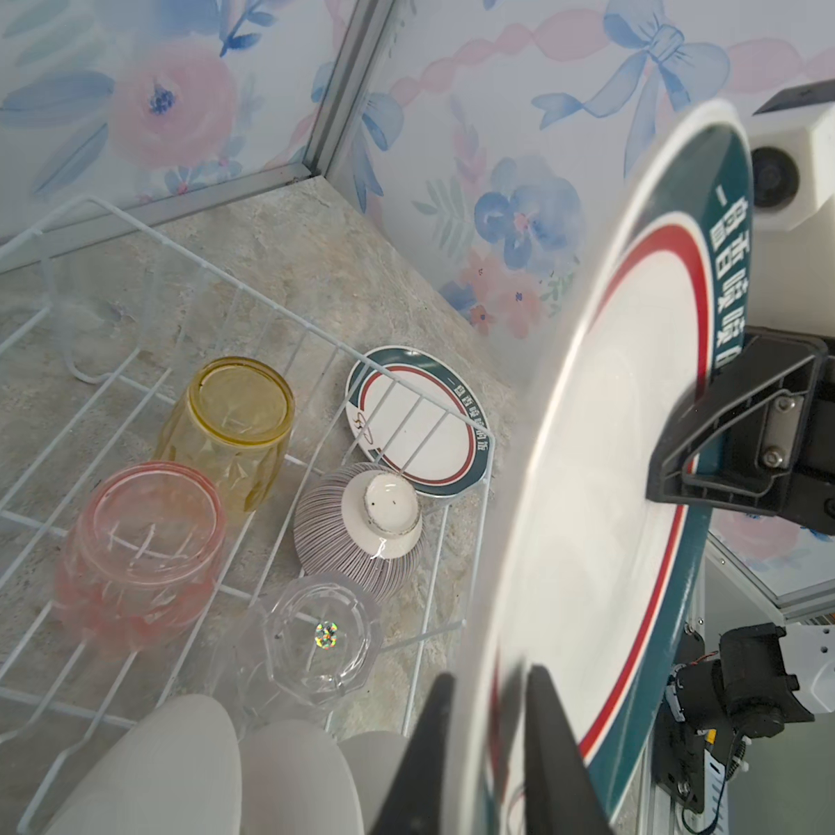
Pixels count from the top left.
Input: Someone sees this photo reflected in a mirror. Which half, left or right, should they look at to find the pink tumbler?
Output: Right.
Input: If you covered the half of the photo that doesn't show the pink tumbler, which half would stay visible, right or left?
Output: Left.
